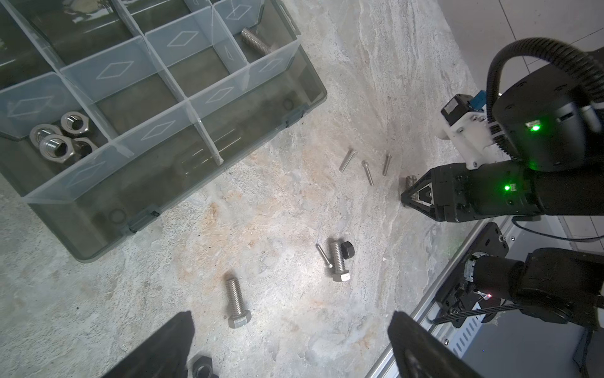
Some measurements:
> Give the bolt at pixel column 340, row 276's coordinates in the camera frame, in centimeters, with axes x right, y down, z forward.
(6.6, 9.8, 28.9)
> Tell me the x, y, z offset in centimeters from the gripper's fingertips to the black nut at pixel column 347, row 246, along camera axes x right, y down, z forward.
(7.8, 1.0, 20.5)
